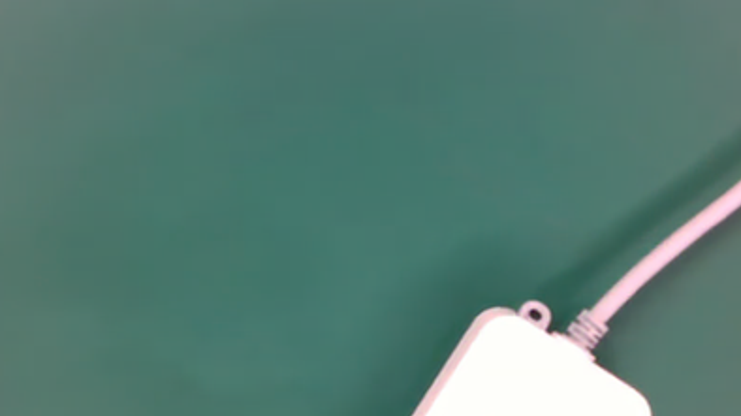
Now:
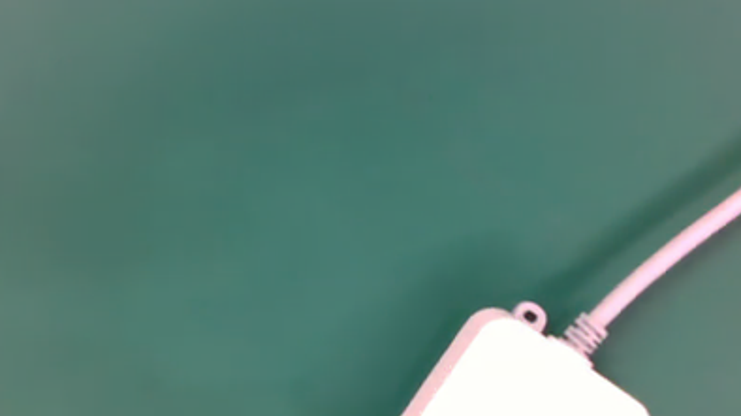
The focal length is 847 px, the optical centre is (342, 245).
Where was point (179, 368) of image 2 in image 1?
[205, 372]
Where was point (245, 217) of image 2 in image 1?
[261, 230]
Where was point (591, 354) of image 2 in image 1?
[593, 349]
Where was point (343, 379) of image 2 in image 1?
[358, 379]
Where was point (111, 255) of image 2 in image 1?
[141, 269]
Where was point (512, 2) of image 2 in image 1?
[505, 19]
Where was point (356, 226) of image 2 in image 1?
[365, 235]
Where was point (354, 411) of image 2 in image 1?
[370, 409]
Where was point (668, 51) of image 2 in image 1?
[659, 57]
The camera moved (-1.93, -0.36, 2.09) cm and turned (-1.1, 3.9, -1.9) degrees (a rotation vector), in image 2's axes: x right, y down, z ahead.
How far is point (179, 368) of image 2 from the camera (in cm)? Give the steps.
Same point in image 1: (205, 372)
Lens distortion: small
With the camera's turn undone = (205, 372) rotated by (1.1, -3.9, 1.9) degrees = (142, 351)
Parallax in x = 142 - 179 = -37 px
Pixels from centre = 142 - 342 = -200 px
Depth = (focal length · move right - pixels from centre · move ahead) / parallax = (847 · (-1.93) - (-200) · 2.09) / (-37) = (-1634.71 - (-418)) / (-37) = -1216.71 / (-37) = 32.9 cm
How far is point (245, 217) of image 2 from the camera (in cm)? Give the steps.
Same point in image 1: (261, 230)
Lens distortion: small
With the camera's turn undone = (261, 230) rotated by (1.1, -3.9, 1.9) degrees = (203, 210)
Parallax in x = 203 - 245 = -42 px
Pixels from centre = 203 - 342 = -139 px
Depth = (focal length · move right - pixels from centre · move ahead) / parallax = (847 · (-1.93) - (-139) · 2.09) / (-42) = (-1634.71 - (-290.51)) / (-42) = -1344.2 / (-42) = 32.0 cm
